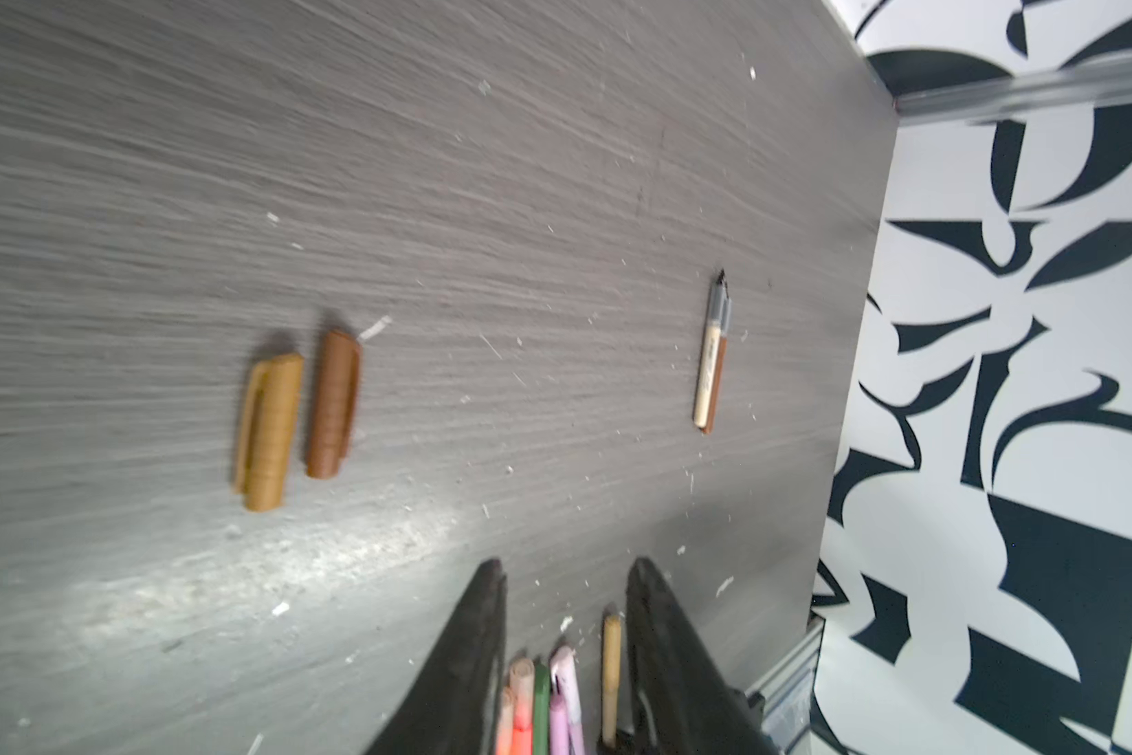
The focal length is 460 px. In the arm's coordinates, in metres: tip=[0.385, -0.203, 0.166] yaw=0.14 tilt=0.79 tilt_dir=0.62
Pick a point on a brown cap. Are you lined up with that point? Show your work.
Brown cap: at (335, 406)
Where the gripper would land if it went straight down: (346, 421)
Gap right in the picture ≈ -0.004 m
Gap up in the picture ≈ 0.007 m
Picture right, in the arm's axes = (cos(yaw), sin(yaw)) = (cos(0.14), sin(0.14)) = (0.990, 0.140)
Picture up, in the arm's axes = (-sin(yaw), cos(yaw)) = (-0.140, 0.990)
Move = gap right × picture right + gap up × picture up = -0.004 × (0.990, 0.140) + 0.007 × (-0.140, 0.990) = (-0.005, 0.006) m
Target = tip + move = (0.385, -0.203) + (-0.005, 0.006) = (0.380, -0.197) m
Length of the move = √((-0.005)² + 0.006²) = 0.008 m
Lined up (within 0.02 m)? 0.008 < 0.02, so yes
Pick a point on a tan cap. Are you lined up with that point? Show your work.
Tan cap: at (267, 430)
Where the gripper would land if it went straight down: (346, 421)
Gap right in the picture ≈ -0.029 m
Gap up in the picture ≈ 0.002 m
Picture right, in the arm's axes = (cos(yaw), sin(yaw)) = (cos(0.14), sin(0.14)) = (0.990, 0.140)
Picture up, in the arm's axes = (-sin(yaw), cos(yaw)) = (-0.140, 0.990)
Move = gap right × picture right + gap up × picture up = -0.029 × (0.990, 0.140) + 0.002 × (-0.140, 0.990) = (-0.029, -0.002) m
Target = tip + move = (0.385, -0.203) + (-0.029, -0.002) = (0.356, -0.205) m
Length of the move = √((-0.029)² + (-0.002)²) = 0.029 m
Lined up (within 0.02 m)? 0.029 ≥ 0.02, so no
